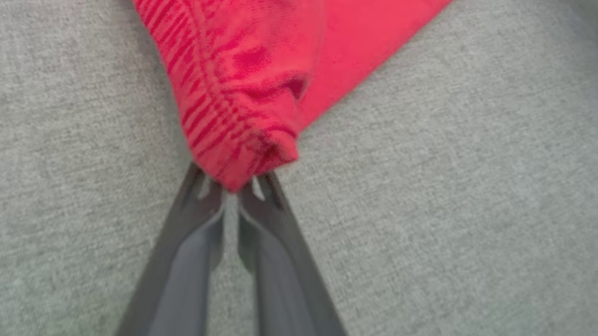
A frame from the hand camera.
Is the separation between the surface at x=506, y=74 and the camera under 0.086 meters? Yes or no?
No.
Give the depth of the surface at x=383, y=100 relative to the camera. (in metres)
About 0.149 meters.
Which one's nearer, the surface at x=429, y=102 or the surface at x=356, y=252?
The surface at x=356, y=252 is the nearer one.
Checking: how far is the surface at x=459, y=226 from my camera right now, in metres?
It's about 0.144 meters away.
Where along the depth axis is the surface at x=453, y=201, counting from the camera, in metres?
I'd say 0.146 meters.
